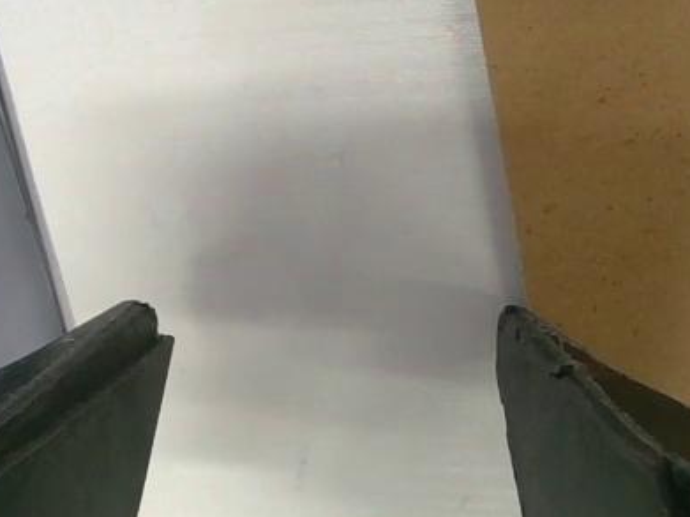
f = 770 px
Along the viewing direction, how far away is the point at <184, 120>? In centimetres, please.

About 15.3 cm.

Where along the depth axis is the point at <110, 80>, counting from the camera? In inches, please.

The point at <110, 80> sits about 6.1 in away.

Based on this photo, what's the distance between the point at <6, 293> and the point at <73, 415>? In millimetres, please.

Approximately 144 mm.

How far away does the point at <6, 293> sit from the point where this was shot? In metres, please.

About 0.231 m from the camera.

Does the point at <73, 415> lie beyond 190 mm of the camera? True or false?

false

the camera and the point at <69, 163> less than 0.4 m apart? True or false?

true

